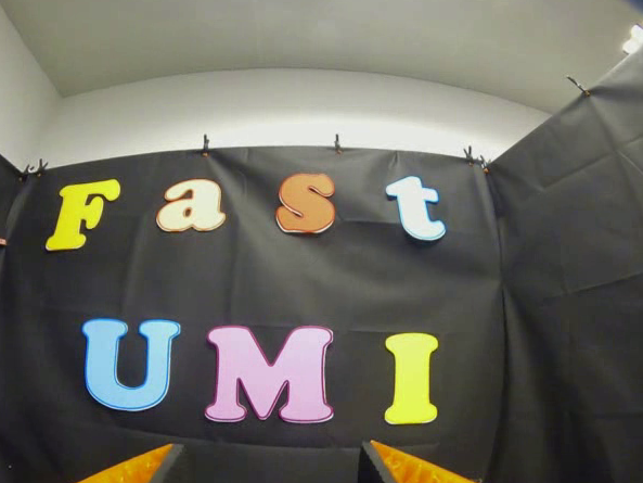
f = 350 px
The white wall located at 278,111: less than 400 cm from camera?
Yes.
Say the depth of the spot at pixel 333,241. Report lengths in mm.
Roughly 1125 mm.
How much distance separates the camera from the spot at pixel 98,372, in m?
Roughly 0.827 m.
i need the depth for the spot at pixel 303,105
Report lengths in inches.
Roughly 86.3 in.
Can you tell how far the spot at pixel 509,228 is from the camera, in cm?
Roughly 120.5 cm.
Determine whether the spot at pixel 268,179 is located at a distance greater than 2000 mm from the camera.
No.
